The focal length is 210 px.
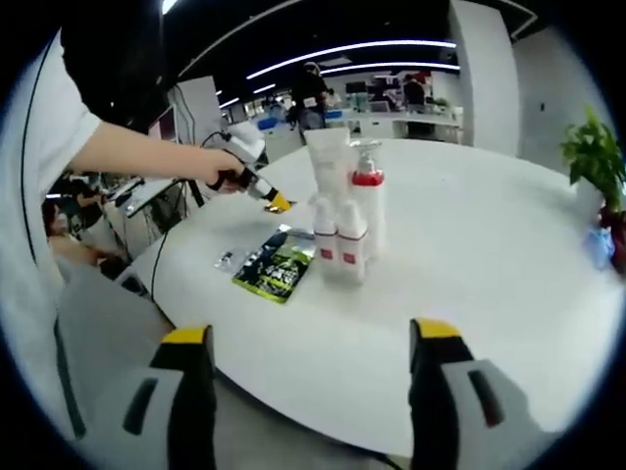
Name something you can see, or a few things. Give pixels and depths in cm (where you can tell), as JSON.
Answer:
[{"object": "red collar", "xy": [368, 179], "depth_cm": 23.0}, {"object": "green-and-black sachet", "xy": [274, 273], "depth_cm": 30.7}, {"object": "potted plant", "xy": [592, 156]}, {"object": "small clear packet", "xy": [227, 260]}, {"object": "white tube", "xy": [329, 163], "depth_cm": 24.7}]

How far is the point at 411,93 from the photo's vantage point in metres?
2.882

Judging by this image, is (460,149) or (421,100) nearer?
(460,149)

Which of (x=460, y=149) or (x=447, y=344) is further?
(x=460, y=149)

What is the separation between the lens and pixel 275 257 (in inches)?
13.19

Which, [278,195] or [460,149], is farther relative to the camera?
[460,149]

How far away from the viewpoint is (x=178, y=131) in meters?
0.499

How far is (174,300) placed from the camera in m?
0.289

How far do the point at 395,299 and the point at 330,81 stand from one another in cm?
571.3

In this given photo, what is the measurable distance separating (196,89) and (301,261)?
5.072m

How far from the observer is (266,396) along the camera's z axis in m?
0.158

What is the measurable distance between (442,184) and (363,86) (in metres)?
4.944

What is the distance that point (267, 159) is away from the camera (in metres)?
3.260

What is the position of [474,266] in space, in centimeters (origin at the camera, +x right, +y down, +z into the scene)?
(24.1, 4.7, 23.5)

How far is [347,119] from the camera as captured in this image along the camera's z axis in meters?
2.324

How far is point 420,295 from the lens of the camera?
0.742 feet

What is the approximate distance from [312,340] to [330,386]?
0.059m

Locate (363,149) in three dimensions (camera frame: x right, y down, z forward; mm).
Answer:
(59, -100, 222)
